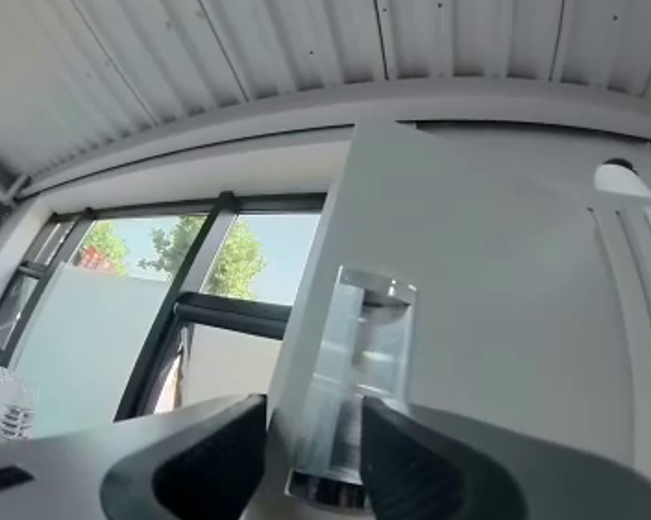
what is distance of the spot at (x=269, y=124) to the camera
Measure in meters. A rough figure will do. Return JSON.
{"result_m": 1.2}
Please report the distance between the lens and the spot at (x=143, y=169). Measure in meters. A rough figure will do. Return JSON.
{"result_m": 1.5}
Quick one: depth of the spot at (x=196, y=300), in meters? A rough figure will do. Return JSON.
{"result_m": 1.2}
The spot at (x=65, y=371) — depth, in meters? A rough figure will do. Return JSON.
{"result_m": 1.3}
